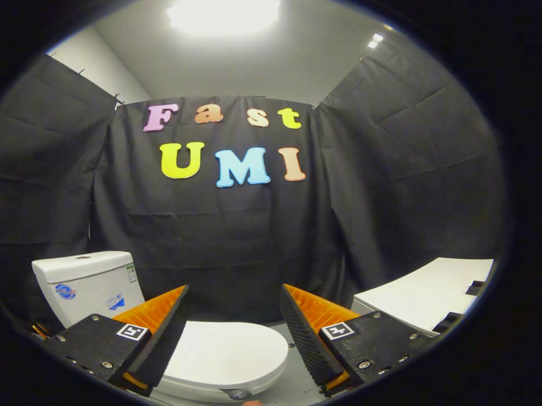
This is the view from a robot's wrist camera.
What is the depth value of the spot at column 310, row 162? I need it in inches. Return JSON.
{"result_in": 55.3}

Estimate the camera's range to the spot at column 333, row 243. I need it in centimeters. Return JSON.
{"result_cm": 118.6}

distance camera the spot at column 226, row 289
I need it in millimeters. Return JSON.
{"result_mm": 1040}

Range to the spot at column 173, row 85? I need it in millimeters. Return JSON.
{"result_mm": 1686}

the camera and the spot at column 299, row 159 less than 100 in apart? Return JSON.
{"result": true}

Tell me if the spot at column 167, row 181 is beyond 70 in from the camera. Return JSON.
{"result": false}

